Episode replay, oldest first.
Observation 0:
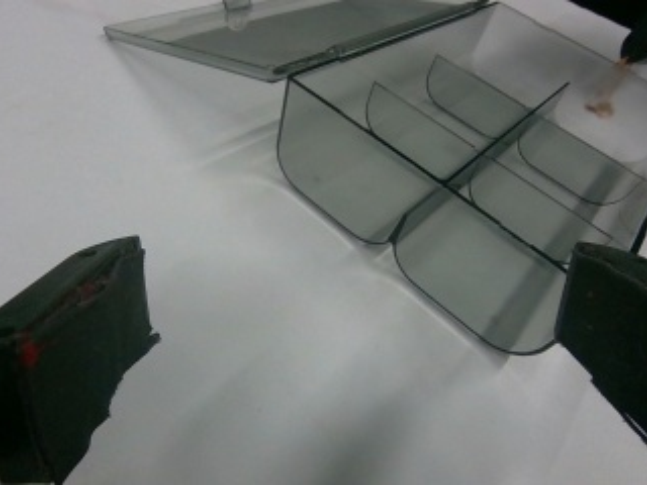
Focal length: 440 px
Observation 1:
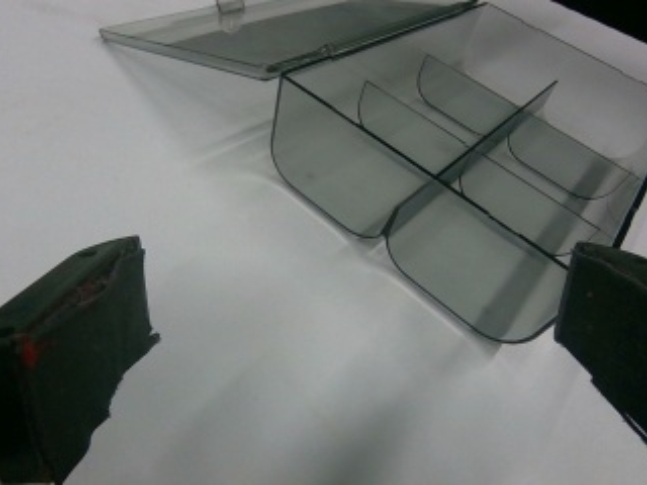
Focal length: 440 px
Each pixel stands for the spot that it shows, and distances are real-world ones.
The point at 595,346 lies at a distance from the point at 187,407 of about 0.098 metres.
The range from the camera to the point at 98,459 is 0.106 metres.
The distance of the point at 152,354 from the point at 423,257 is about 0.094 metres.
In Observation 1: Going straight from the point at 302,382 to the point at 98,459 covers 0.056 metres.
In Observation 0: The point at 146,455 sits 0.109 metres from the camera.
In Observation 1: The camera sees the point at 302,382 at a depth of 0.131 metres.
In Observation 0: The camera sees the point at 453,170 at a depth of 0.215 metres.
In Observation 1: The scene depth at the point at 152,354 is 0.126 metres.
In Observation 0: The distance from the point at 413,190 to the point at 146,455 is 0.106 metres.
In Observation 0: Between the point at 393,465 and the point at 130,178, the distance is 0.134 metres.
